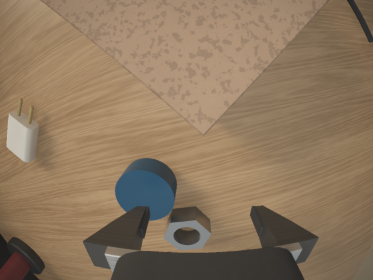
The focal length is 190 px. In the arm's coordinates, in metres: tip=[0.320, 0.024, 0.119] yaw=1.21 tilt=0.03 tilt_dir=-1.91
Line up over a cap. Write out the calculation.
Cap: pixel (147, 187)
Spot straight below the gripper: (200, 181)
Gap right in the image ≈ -0.041 m
Gap up in the image ≈ 0.006 m (measured parallel to the ground, though from here the point appears below the landing spot)
Image right, in the arm's axes = (cos(yaw), sin(yaw)) = (cos(1.21), sin(1.21)) = (0.353, 0.936)
Image up, in the arm's axes = (-sin(yaw), cos(yaw)) = (-0.936, 0.353)
Move = gap right × image right + gap up × image up = -0.041 × (0.353, 0.936) + 0.006 × (-0.936, 0.353) = (-0.020, -0.036) m
Goal = tip + move = (0.320, 0.024) + (-0.020, -0.036) = (0.300, -0.012) m
Length of the move = √((-0.020)² + (-0.036)²) = 0.041 m
Lined up before moving (within 0.02 m)? 0.041 ≥ 0.02, so no
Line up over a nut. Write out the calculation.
Nut: pixel (187, 236)
Spot straight below the gripper: (200, 181)
Gap right in the image ≈ -0.009 m
Gap up in the image ≈ -0.060 m
Image right, in the arm's axes = (cos(yaw), sin(yaw)) = (cos(1.21), sin(1.21)) = (0.353, 0.936)
Image up, in the arm's axes = (-sin(yaw), cos(yaw)) = (-0.936, 0.353)
Move = gap right × image right + gap up × image up = -0.009 × (0.353, 0.936) + (-0.060) × (-0.936, 0.353) = (0.053, -0.030) m
Goal = tip + move = (0.320, 0.024) + (0.053, -0.030) = (0.373, -0.006) m
Length of the move = √(0.053² + (-0.030)²) = 0.061 m
Lined up before moving (within 0.02 m)? 0.061 ≥ 0.02, so no
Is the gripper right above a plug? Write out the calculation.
Plug: pixel (22, 133)
Spot straight below the gripper: (200, 181)
Gap right in the image ≈ -0.171 m
Gap up in the image ≈ 0.046 m
Image right, in the arm's axes = (cos(yaw), sin(yaw)) = (cos(1.21), sin(1.21)) = (0.353, 0.936)
Image up, in the arm's axes = (-sin(yaw), cos(yaw)) = (-0.936, 0.353)
Move = gap right × image right + gap up × image up = -0.171 × (0.353, 0.936) + 0.046 × (-0.936, 0.353) = (-0.103, -0.144) m
Goal = tip + move = (0.320, 0.024) + (-0.103, -0.144) = (0.217, -0.120) m
Length of the move = √((-0.103)² + (-0.144)²) = 0.177 m
Lined up (within 0.02 m)? 0.177 ≥ 0.02, so no
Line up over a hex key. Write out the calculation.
Hex key: pixel (360, 20)
Spot straight below the gripper: (200, 181)
Gap right in the image ≈ 0.155 m
Gap up in the image ≈ 0.165 m
Image right, in the arm's axes = (cos(yaw), sin(yaw)) = (cos(1.21), sin(1.21)) = (0.353, 0.936)
Image up, in the arm's axes = (-sin(yaw), cos(yaw)) = (-0.936, 0.353)
Move = gap right × image right + gap up × image up = 0.155 × (0.353, 0.936) + 0.165 × (-0.936, 0.353) = (-0.100, 0.203) m
Goal = tip + move = (0.320, 0.024) + (-0.100, 0.203) = (0.220, 0.227) m
Length of the move = √((-0.100)² + 0.203²) = 0.226 m
Lined up before moving (within 0.02 m)? 0.226 ≥ 0.02, so no
